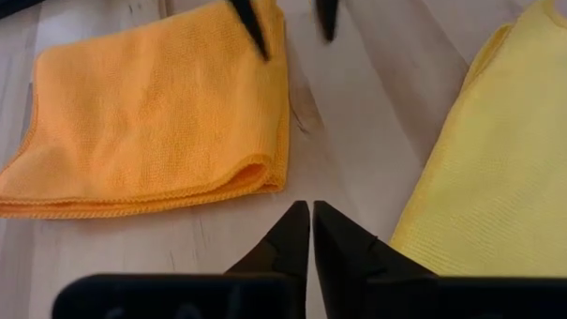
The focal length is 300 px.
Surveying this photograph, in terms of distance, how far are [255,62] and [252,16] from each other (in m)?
0.05

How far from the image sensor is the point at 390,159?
16.7 centimetres

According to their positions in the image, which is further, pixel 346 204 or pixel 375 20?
pixel 375 20

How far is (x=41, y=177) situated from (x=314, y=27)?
8.18 inches

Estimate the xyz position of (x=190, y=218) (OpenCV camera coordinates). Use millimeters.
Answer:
(-55, 35, 179)

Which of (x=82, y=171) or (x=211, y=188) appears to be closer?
(x=211, y=188)

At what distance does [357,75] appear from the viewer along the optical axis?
0.19 m

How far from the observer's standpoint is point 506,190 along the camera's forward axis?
0.475 feet

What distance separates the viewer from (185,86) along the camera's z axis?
0.21 metres

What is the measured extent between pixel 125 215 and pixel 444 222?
18.3cm

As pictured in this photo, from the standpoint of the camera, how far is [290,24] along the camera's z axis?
22.6 centimetres

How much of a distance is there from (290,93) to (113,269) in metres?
0.15

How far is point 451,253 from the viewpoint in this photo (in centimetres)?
13.9

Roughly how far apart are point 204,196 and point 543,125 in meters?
0.18

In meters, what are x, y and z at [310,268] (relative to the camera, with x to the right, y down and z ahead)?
(0.014, 0.055, 0.152)

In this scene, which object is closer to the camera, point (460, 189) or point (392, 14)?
point (460, 189)

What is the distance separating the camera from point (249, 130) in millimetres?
174

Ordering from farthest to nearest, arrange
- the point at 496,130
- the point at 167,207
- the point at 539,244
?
the point at 167,207, the point at 496,130, the point at 539,244

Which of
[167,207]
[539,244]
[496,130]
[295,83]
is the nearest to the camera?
[539,244]

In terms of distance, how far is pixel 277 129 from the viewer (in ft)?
0.59

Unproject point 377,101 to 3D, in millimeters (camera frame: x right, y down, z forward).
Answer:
(57, -35, 183)

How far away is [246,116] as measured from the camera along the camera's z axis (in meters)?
0.18

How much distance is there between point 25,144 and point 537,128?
315 mm
